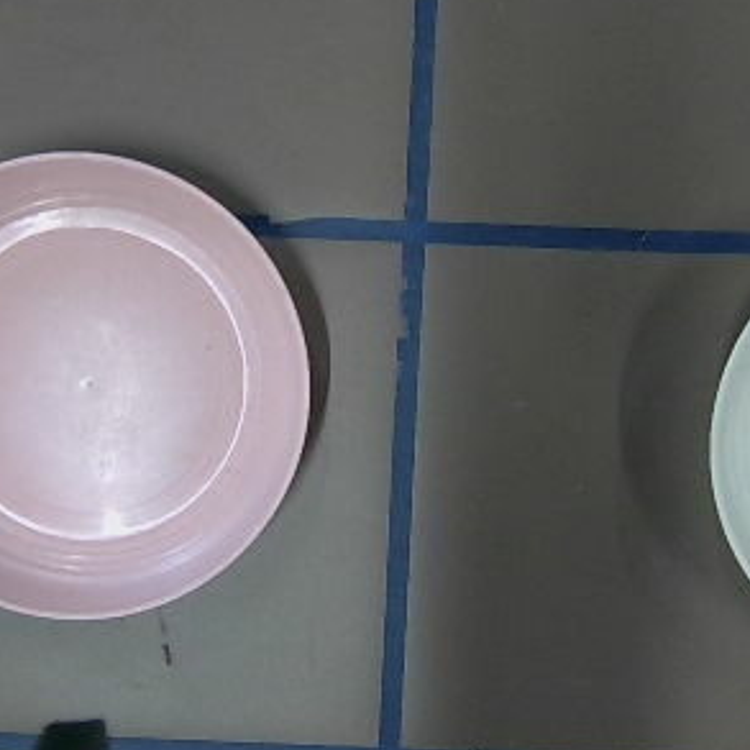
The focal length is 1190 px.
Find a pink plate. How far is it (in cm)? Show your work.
Location: (78, 362)
Opposite edges: (76, 154), (76, 615)
Span in the image = 615 - 154 = 461 px
True span ≈ 20.1 cm
Distance = focal length · true span / span in the image = 1190 · 20.1 / 461 = 51.9 cm
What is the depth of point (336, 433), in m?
0.534
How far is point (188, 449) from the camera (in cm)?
53.2
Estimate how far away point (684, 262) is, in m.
0.527
